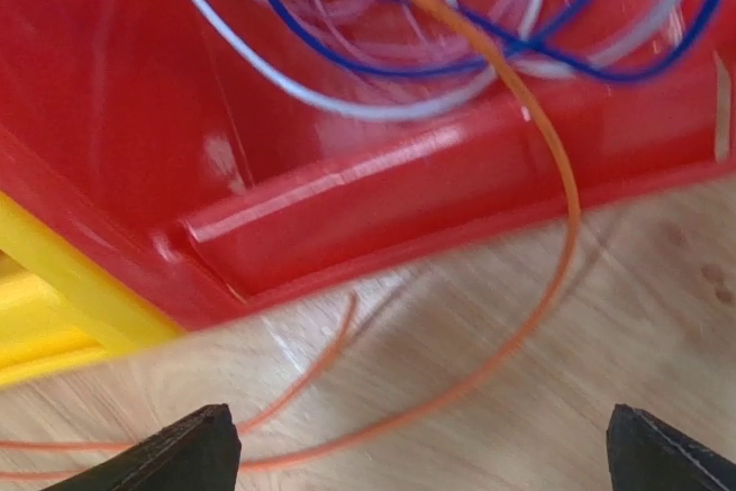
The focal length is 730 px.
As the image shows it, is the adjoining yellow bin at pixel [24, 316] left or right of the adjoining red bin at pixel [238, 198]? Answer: left
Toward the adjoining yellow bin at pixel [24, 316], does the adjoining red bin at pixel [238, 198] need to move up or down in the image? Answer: down
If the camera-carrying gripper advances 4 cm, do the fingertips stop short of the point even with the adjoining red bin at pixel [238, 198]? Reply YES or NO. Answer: NO
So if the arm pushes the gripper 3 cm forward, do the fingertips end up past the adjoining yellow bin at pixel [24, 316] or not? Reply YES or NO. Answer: YES
